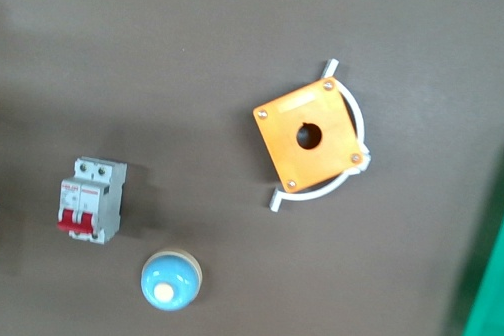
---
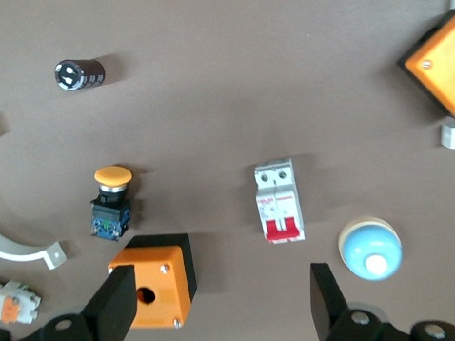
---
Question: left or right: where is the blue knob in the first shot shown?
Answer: left

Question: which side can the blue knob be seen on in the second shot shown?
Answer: right

